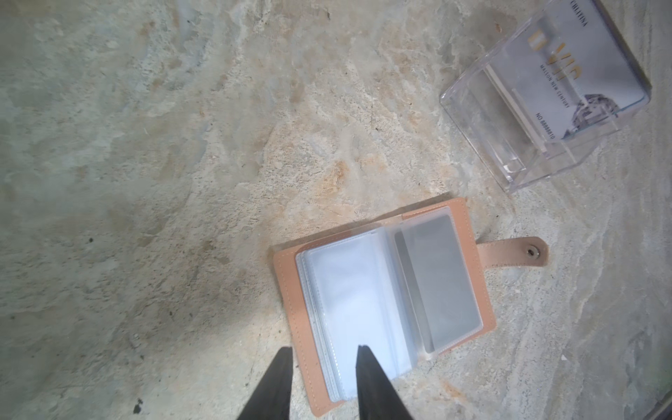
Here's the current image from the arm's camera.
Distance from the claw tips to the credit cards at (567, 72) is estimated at 24.3 cm.
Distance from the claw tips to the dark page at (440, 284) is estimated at 12.7 cm.
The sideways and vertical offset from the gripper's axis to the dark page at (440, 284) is 9.0 cm right and 3.7 cm down.
